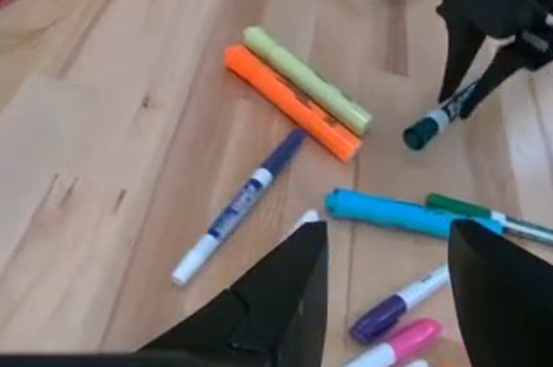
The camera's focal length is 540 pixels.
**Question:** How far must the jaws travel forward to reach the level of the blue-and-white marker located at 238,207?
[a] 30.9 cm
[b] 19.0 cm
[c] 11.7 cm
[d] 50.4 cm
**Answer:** [b]

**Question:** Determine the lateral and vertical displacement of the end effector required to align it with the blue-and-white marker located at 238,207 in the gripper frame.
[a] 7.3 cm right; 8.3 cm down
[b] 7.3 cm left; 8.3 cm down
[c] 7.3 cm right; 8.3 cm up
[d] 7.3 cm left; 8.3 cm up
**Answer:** [b]

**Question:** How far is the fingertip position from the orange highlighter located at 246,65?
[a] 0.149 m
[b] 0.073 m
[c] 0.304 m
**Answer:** [c]

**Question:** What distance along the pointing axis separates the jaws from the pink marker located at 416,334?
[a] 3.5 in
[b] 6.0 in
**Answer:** [b]

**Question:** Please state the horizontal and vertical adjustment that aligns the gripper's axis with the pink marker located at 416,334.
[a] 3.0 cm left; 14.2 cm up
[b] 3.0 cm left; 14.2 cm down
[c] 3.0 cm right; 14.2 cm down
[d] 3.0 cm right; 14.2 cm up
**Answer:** [c]

